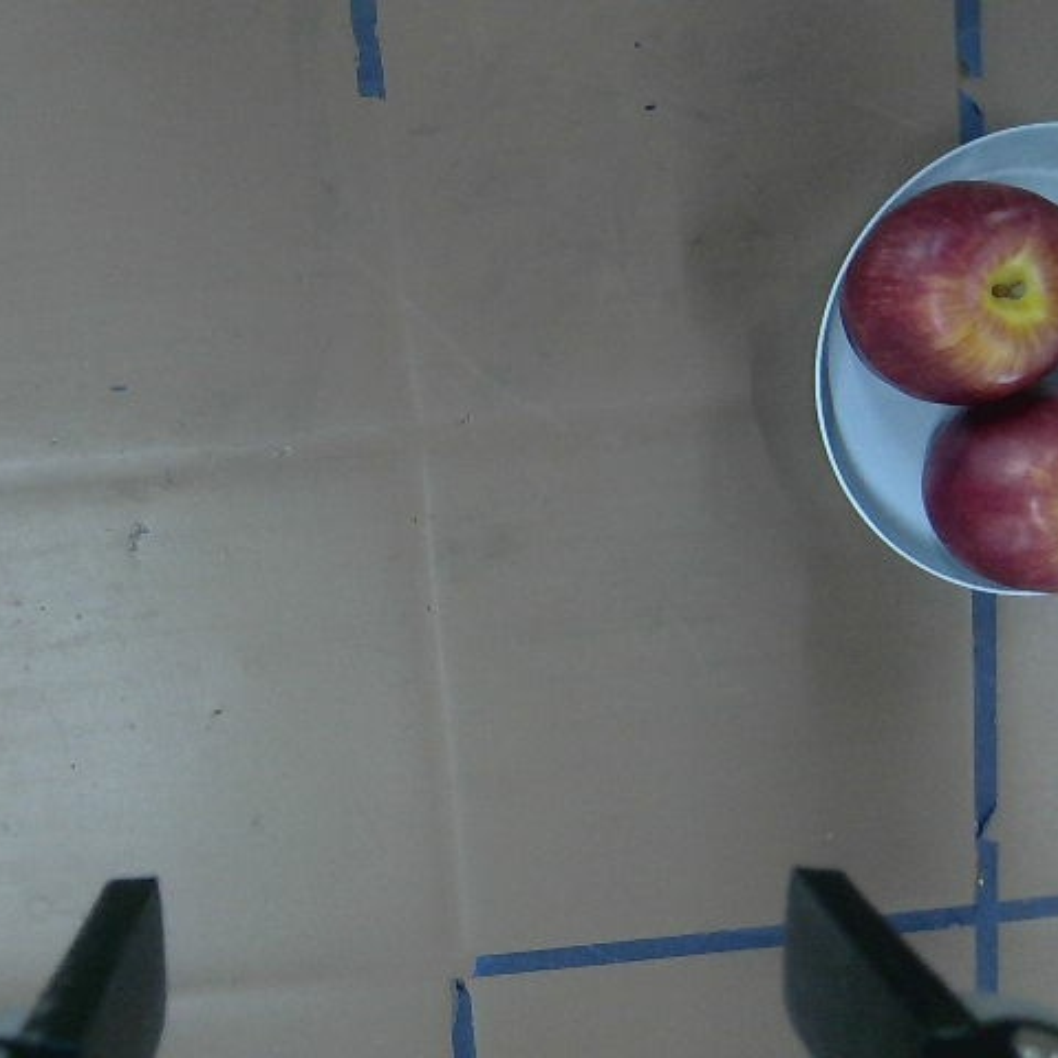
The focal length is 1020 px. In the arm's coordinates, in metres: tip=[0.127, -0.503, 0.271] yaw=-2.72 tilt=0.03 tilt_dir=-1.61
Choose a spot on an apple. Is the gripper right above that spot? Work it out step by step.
Apple: pixel (968, 285)
Spot straight below the gripper: (418, 618)
Offset right in the picture ~ 0.187 m
Offset up in the picture ~ 0.121 m
Picture right, in the arm's axes = (cos(yaw), sin(yaw)) = (cos(-2.72), sin(-2.72)) = (-0.912, -0.409)
Picture up, in the arm's axes = (-sin(yaw), cos(yaw)) = (0.409, -0.912)
Move = offset right * picture right + offset up * picture up = 0.187 * (-0.912, -0.409) + 0.121 * (0.409, -0.912) = (-0.121, -0.187) m
Target = tip + move = (0.127, -0.503) + (-0.121, -0.187) = (0.006, -0.690) m
Length of the move = sqrt((-0.121)**2 + (-0.187)**2) = 0.223 m
Lined up (within 0.02 m)? 0.223 >= 0.02, so no
